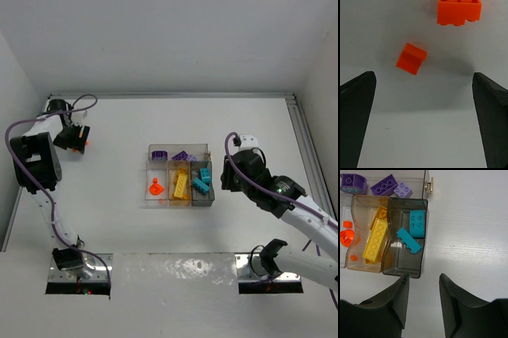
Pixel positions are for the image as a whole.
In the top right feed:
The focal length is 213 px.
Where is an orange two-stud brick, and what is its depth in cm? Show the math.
Position in the image: (458, 9)
Opposite edges: (437, 9), (481, 11)
Size in pixels = √((481 − 437)² + (11 − 9)²) = 44 px
Physical size ≈ 2.4 cm
Depth = focal length × physical size / size in pixels = 213 × 2.4 / 44 = 11.6 cm
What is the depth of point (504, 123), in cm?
8.4
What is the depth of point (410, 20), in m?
0.14
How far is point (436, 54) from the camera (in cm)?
15.3
